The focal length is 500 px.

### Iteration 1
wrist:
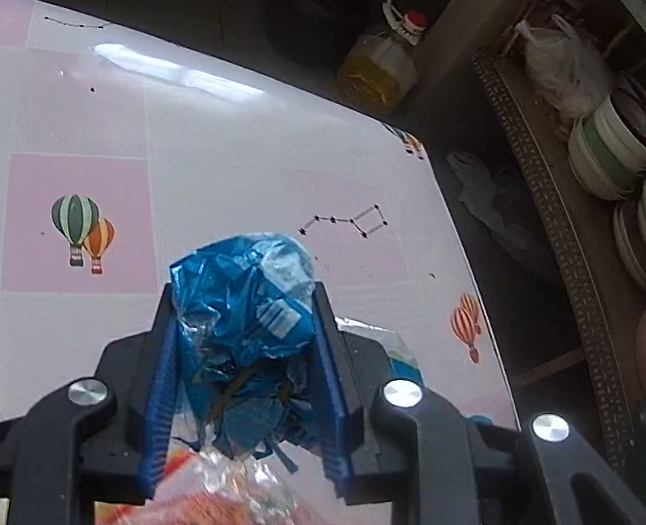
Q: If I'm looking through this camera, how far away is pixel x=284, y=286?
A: roughly 0.123 m

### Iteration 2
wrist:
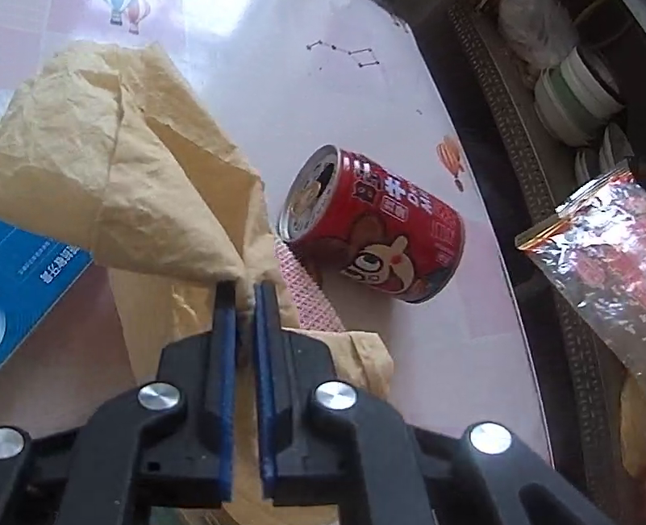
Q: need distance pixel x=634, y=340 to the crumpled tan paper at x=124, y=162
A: roughly 0.236 m
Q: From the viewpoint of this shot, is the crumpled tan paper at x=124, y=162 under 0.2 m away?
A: yes
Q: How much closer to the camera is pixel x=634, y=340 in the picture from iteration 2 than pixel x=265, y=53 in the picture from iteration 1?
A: 0.936 m
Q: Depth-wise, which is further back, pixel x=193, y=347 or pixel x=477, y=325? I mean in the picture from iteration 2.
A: pixel x=477, y=325
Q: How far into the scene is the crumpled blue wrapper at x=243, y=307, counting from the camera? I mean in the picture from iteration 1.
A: roughly 0.118 m
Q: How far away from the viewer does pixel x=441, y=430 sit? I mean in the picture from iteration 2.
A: roughly 0.312 m
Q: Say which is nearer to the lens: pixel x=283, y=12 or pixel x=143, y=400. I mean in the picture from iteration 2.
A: pixel x=143, y=400
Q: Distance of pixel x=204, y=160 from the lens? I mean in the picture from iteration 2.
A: roughly 0.138 m
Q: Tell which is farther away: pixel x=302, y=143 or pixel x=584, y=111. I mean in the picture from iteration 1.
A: pixel x=584, y=111
